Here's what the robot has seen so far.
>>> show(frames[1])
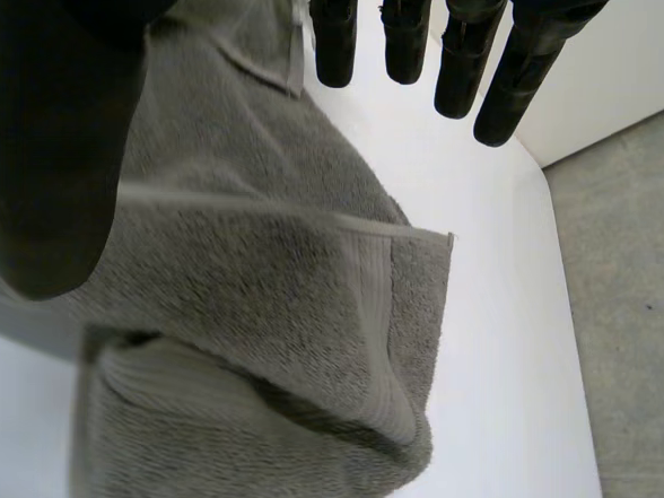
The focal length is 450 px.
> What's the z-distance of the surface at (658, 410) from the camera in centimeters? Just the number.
54.3
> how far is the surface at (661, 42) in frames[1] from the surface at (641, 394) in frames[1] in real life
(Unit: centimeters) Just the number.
52.1
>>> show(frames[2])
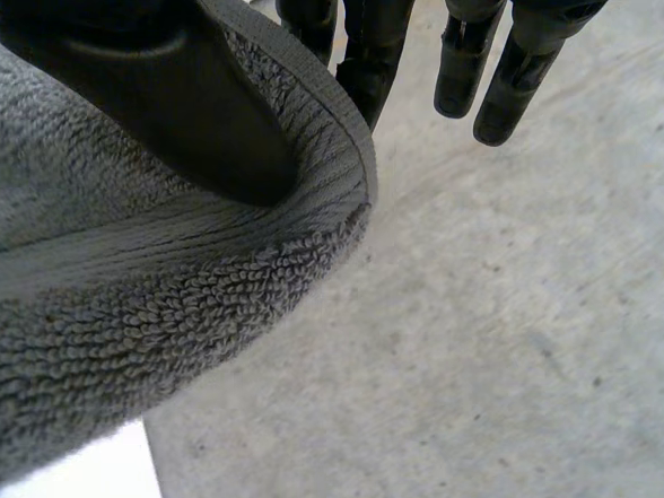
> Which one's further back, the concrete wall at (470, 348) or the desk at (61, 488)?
concrete wall
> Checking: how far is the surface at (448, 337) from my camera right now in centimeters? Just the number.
62.0
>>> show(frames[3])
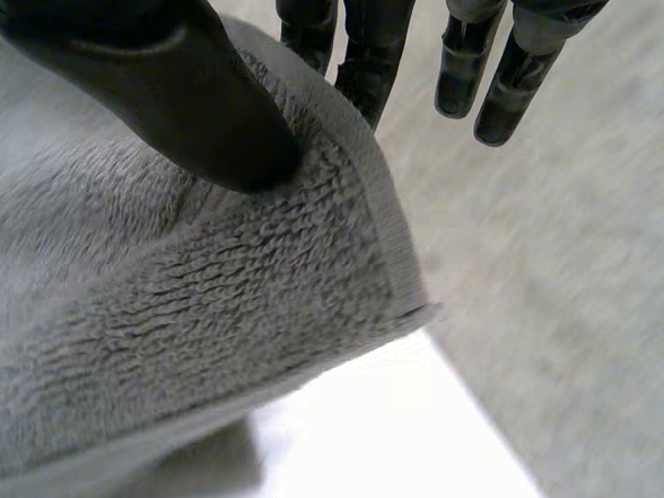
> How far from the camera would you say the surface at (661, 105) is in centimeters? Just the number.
52.4
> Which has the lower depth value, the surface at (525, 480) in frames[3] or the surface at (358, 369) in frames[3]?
surface at (358, 369) in frames[3]
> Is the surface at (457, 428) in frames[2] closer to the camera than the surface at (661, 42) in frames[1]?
Yes.
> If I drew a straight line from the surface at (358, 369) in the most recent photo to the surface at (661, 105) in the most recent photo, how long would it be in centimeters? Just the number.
46.5
